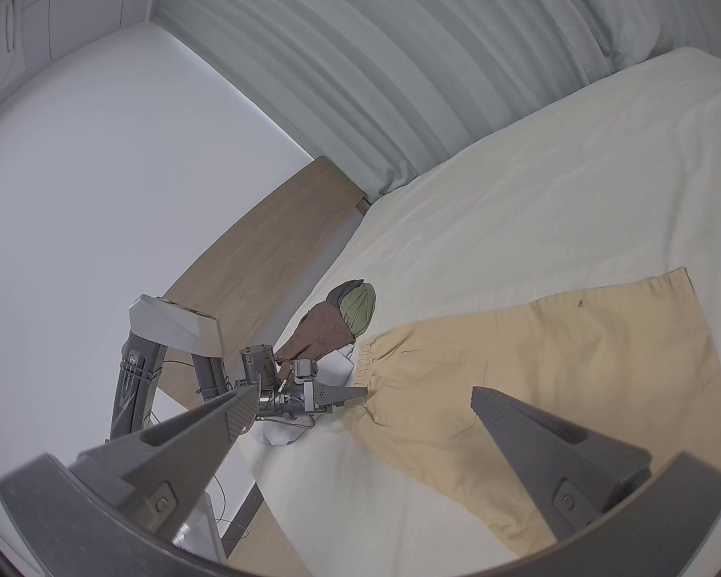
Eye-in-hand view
Seen from the camera, pixel (x=354, y=421) lies at a depth of 32.2 centimetres.
The Euclidean distance from pixel (x=308, y=109) to pixel (x=384, y=180) measures 63.0 centimetres.
Measured point to point, pixel (x=551, y=219) and pixel (x=395, y=393) are 39.1 centimetres apart.
Behind pixel (x=395, y=393), at a greater camera distance, sits pixel (x=308, y=109), by 79.7 centimetres.
Pixel (x=334, y=452) and pixel (x=329, y=427) are 5.7 centimetres apart.
Between pixel (x=329, y=427) and pixel (x=334, y=452), the lens is nearest to pixel (x=334, y=452).
Measured from the camera, pixel (x=384, y=180) is 130.7 centimetres away.
In camera coordinates, pixel (x=551, y=219) has a depth of 32.4 centimetres.
